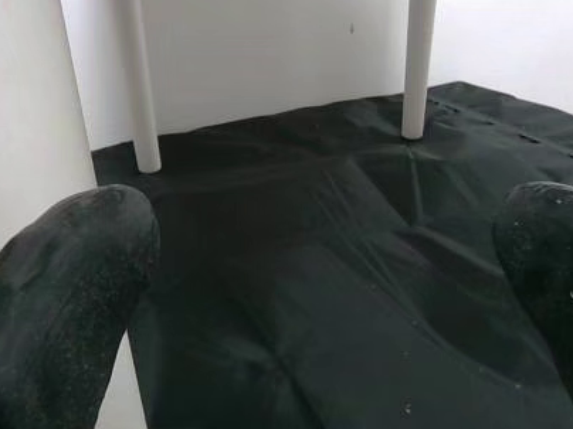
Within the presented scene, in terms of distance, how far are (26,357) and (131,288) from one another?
26 millimetres

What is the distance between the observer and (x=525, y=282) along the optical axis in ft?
0.30

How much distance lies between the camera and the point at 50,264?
0.07 meters

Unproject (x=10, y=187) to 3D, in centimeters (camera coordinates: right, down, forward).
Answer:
(-6.2, -0.6, 12.8)

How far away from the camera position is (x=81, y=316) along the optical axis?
0.07 metres

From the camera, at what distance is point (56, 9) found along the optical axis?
0.400 feet

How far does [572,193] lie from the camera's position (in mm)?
86

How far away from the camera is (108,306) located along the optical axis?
7.7cm

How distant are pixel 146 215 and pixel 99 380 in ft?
0.10

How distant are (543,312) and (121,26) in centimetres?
53.9

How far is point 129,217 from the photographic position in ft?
0.29

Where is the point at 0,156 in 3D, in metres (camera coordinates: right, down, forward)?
(-0.062, -0.013, 0.125)

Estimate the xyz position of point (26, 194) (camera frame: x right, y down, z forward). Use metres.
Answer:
(-0.059, -0.005, 0.129)

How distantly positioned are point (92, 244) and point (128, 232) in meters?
0.01

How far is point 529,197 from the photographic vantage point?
91mm

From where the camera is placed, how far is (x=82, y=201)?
8.5cm
